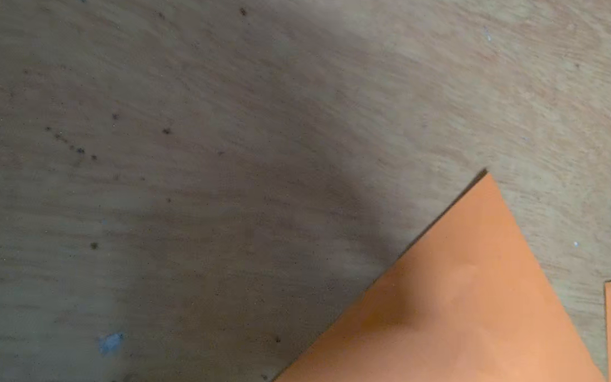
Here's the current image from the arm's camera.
Question: Work out whether the spot at 471,107 or the spot at 215,22 is the more distant one. Answer in JSON.
Answer: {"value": "spot at 471,107"}

Question: Work out whether the spot at 96,205 or the spot at 480,361 is the more distant one. Answer in JSON.
Answer: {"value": "spot at 480,361"}

Question: Could you estimate how far the spot at 336,208 is from the camera in inches? A rough figure will do. Answer in JSON.
Answer: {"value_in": 5}

Question: how far the spot at 471,107 from the spot at 96,205
(in inches) A rough figure will do. Answer in JSON.
Answer: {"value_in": 5}

Question: Estimate the camera's range to the spot at 258,0. (in inches) A rough figure will do. Answer in JSON.
Answer: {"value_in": 5}

Question: i need the depth for the spot at 189,40
(in inches) A rough figure will do. Answer in JSON.
Answer: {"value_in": 4}

